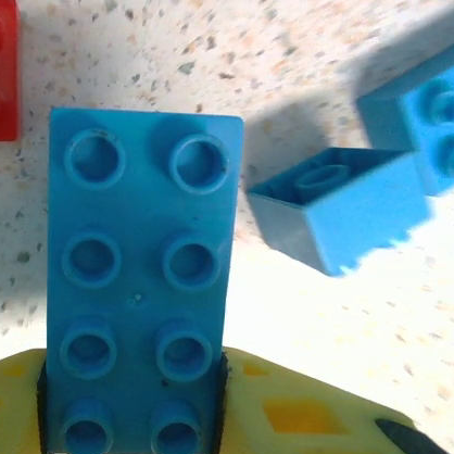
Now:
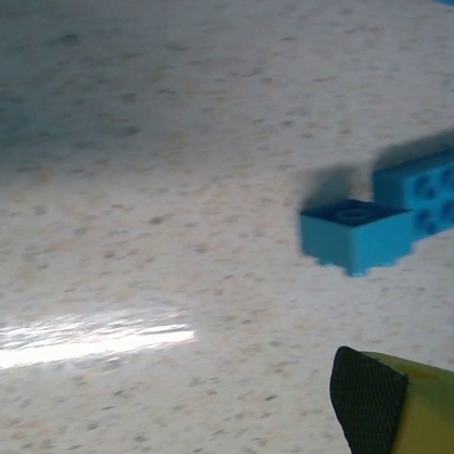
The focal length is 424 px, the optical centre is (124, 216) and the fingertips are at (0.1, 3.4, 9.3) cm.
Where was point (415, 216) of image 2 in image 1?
[430, 154]
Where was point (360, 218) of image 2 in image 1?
[327, 183]
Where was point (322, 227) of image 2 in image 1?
[273, 209]
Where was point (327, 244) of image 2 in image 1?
[287, 233]
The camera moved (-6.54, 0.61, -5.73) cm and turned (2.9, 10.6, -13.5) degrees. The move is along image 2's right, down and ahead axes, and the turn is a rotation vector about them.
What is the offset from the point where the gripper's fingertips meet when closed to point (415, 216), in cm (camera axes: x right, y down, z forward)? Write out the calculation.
Match in image 1: (430, 154)
Lens distortion: small
Corrected for the turn = (430, 154) rotated by (-2.9, -10.6, 13.5) degrees = (327, 238)
Shift in x = 327 − 415 = -88 px
Pixels from centre = 327 − 124 = 203 px
Depth = (focal length × move right − pixels from centre × move ahead) ÷ shift = (424 × (-6.54) − 203 × (-5.73)) ÷ (-88) = (-2772.96 − (-1163.19)) ÷ (-88) = -1609.77 ÷ (-88) = 18.3 cm
Right of the camera = (x − centre x) × depth ÷ focal length = (415 − 124) × 18.3 ÷ 424 = 12.6 cm
Down from the camera = (y − centre y) × depth ÷ focal length = (216 − 216) × 18.3 ÷ 424 = 0.0 cm
From the fingertips = (right, down, depth) − fingertips = (12.6, 0.0, 18.3) − (0.1, 3.4, 9.3) = (12.5, -3.4, 9.0) cm
Between the fingers? no
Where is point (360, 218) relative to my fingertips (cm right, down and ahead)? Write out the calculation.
Match in image 1: (327, 183)
Lens distortion: small
Corrected for the turn = (327, 183) rotated by (-2.9, -10.6, 13.5) degrees = (238, 242)
Shift in x = 238 − 360 = -122 px
Pixels from centre = 238 − 124 = 114 px
Depth = (focal length × move right − pixels from centre × move ahead) ÷ shift = (424 × (-6.54) − 114 × (-5.73)) ÷ (-122) = (-2772.96 − (-653.22)) ÷ (-122) = -2119.74 ÷ (-122) = 17.4 cm
Right of the camera = (x − centre x) × depth ÷ focal length = (360 − 124) × 17.4 ÷ 424 = 9.7 cm
Down from the camera = (y − centre y) × depth ÷ focal length = (218 − 216) × 17.4 ÷ 424 = 0.1 cm
From the fingertips = (right, down, depth) − fingertips = (9.7, 0.1, 17.4) − (0.1, 3.4, 9.3) = (9.6, -3.3, 8.1) cm
Between the fingers? no
